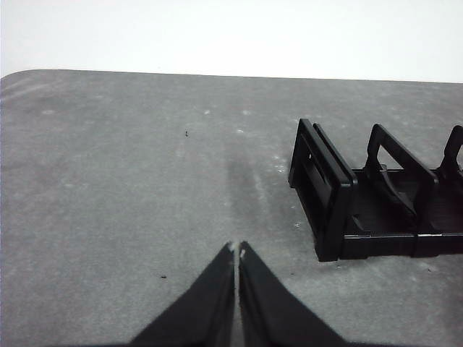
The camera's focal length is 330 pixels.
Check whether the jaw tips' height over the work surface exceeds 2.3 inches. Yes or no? yes
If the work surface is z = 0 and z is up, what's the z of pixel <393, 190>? ~1.1 inches
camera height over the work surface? ~8.2 inches
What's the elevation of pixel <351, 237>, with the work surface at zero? ~0.9 inches
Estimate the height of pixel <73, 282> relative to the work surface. ~0.0 inches
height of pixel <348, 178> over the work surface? ~3.0 inches
